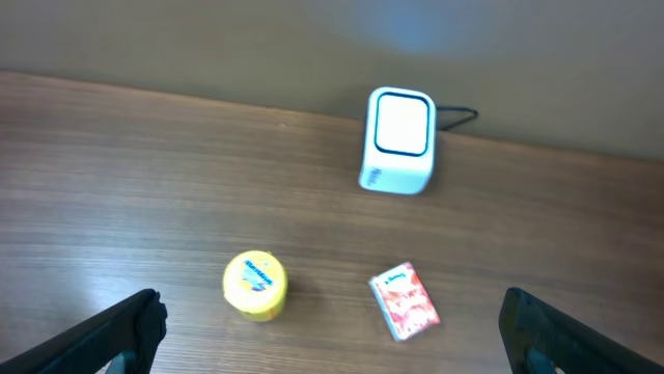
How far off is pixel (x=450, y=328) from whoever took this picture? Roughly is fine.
40 centimeters

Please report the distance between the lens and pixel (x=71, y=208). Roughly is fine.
42 centimeters

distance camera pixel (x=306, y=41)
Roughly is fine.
44 centimeters

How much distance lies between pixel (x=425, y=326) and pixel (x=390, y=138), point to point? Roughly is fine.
23 centimeters

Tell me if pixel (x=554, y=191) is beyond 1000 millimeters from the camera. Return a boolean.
False

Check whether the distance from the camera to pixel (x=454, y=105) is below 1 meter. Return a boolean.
True

